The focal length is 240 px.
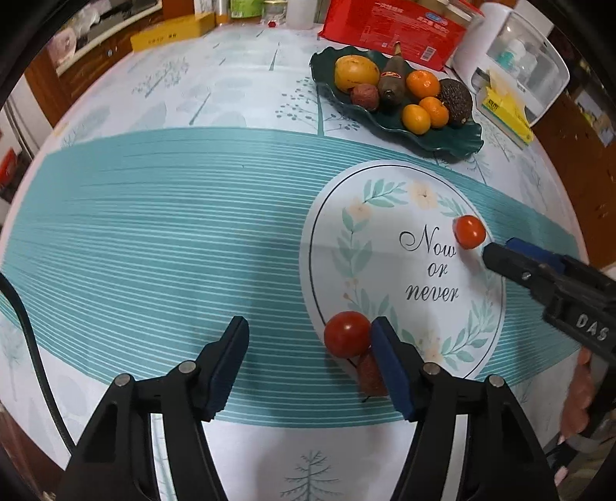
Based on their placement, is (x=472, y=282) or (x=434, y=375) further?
(x=472, y=282)

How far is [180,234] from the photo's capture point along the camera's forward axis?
0.484 ft

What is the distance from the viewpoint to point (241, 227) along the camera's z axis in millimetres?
156

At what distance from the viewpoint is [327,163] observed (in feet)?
0.606

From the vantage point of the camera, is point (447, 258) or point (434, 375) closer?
point (434, 375)

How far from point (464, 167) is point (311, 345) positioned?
0.259m

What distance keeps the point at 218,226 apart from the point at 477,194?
0.263m

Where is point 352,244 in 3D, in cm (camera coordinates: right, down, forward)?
(3.2, -1.2, 16.3)

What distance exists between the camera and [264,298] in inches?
5.63

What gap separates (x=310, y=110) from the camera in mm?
208

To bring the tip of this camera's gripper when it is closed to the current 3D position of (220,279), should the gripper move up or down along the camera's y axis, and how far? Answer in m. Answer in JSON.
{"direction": "up", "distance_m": 0.023}

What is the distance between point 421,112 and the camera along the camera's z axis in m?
0.192

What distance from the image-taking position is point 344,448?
117mm

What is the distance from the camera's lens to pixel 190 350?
0.125 metres

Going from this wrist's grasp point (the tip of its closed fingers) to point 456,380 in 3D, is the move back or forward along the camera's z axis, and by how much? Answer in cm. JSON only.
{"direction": "back", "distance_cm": 6.6}

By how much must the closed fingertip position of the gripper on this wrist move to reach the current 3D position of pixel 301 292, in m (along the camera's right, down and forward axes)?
(-0.003, -0.015, 0.017)

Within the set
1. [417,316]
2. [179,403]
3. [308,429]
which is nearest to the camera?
[179,403]

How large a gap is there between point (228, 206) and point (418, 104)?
25.5 cm

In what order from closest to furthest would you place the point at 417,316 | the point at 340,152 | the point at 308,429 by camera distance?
the point at 308,429 → the point at 417,316 → the point at 340,152

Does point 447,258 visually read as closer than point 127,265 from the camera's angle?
No

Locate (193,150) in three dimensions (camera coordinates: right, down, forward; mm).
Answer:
(-98, -96, 173)

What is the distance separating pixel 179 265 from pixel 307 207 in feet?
0.322

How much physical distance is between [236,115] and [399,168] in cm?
16.5

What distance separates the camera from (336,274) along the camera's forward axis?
6.08 inches

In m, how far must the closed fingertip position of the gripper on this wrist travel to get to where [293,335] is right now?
0.015

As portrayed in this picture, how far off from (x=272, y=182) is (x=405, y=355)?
0.146 meters

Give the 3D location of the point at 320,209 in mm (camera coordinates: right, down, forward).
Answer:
(10, -38, 169)
